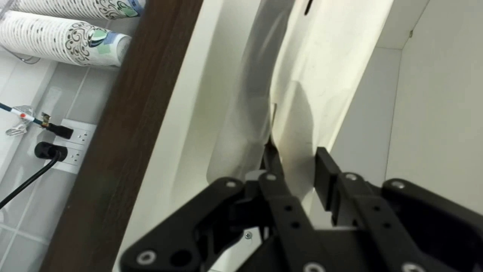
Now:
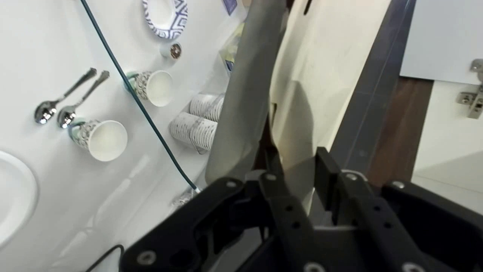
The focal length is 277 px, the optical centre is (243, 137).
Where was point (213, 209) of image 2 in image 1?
on the gripper
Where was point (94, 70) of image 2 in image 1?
out of view
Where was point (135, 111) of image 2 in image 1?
out of view
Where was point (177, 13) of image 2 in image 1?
out of view
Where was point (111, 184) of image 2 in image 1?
out of view
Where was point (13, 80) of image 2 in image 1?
out of view
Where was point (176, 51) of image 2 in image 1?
out of view
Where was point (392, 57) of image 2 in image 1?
out of view
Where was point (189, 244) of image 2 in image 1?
on the gripper
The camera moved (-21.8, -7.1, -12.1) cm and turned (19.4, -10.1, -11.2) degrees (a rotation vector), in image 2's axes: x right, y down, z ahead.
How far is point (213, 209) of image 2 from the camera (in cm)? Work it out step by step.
In image 1: it moves with the camera, so can't triangulate
Depth ≈ 10.3 cm
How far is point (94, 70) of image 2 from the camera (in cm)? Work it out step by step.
In image 1: out of view, so can't triangulate
Depth ≈ 63.4 cm
